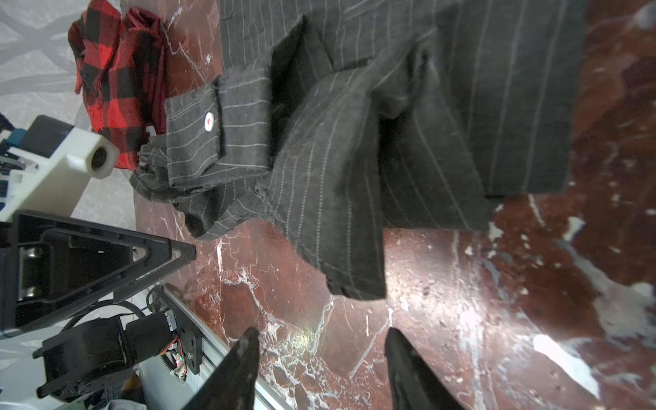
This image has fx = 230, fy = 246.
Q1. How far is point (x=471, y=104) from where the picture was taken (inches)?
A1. Approx. 4.0 inches.

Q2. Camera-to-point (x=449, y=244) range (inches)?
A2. Approx. 5.2 inches.

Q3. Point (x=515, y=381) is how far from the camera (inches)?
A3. Approx. 4.6 inches.

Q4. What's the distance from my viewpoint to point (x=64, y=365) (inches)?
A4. Approx. 11.4 inches.

